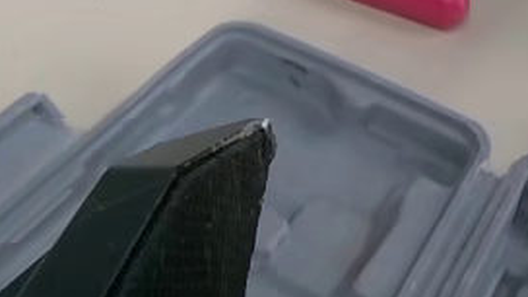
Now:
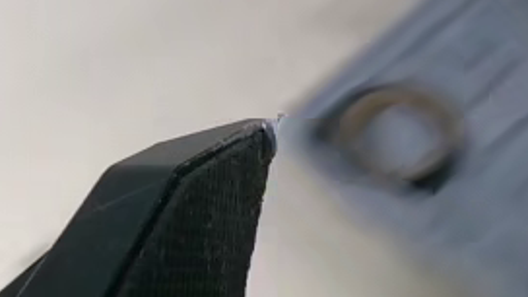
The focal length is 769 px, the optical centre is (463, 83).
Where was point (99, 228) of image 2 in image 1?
on the gripper
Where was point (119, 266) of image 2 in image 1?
on the gripper
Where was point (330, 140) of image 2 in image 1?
out of view
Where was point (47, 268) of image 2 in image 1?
on the gripper
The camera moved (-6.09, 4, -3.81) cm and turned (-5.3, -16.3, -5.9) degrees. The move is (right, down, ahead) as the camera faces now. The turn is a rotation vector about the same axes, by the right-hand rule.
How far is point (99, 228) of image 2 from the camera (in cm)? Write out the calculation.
Same point in image 1: it moves with the camera, so can't triangulate
Depth by eye ~ 6.7 cm
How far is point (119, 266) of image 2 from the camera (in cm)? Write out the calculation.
Same point in image 1: it moves with the camera, so can't triangulate
Depth by eye ~ 6.2 cm
